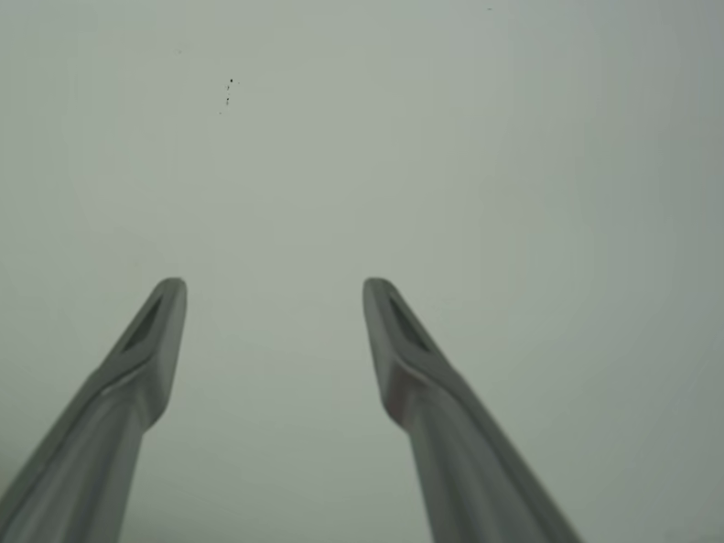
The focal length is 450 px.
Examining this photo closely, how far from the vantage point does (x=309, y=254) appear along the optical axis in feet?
1.878

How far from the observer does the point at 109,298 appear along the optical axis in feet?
1.949

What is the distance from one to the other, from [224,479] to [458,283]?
1.309 feet

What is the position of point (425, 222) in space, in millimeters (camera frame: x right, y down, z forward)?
(74, -60, 562)

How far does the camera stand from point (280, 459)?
1.885 feet

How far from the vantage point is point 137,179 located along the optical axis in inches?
23.30

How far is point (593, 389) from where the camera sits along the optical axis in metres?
0.548

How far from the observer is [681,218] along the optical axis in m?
0.539

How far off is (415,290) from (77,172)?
51.7 cm

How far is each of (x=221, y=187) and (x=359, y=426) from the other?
0.360 metres

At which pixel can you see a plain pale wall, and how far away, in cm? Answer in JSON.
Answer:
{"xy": [421, 124], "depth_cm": 55.8}

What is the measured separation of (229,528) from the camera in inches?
22.82

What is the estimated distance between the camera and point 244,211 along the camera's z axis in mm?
580

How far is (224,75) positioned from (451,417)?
2.029ft

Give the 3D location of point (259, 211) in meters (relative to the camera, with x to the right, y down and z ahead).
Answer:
(-0.135, -0.080, 0.578)
